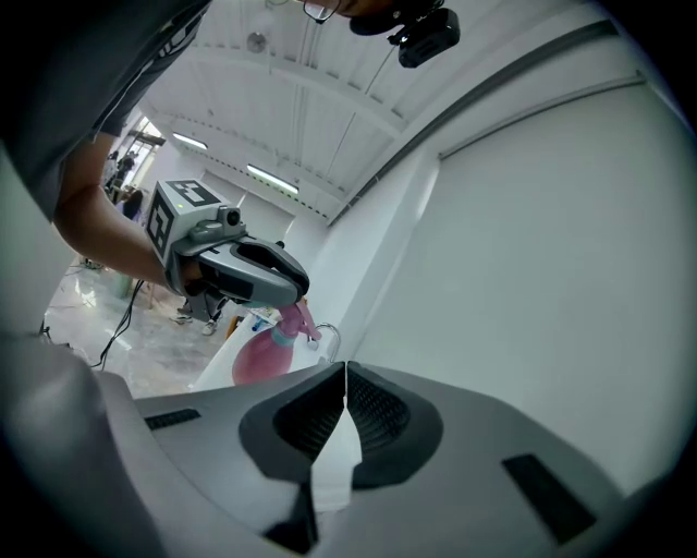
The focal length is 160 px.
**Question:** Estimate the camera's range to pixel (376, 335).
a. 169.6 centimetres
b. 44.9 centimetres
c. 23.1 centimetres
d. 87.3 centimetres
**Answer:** d

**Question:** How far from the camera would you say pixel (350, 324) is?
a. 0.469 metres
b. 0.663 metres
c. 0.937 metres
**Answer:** c

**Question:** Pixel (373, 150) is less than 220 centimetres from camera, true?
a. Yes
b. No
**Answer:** a

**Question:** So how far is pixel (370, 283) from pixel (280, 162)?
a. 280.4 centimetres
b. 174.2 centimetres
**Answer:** a

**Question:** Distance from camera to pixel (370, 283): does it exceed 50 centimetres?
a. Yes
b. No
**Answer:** a

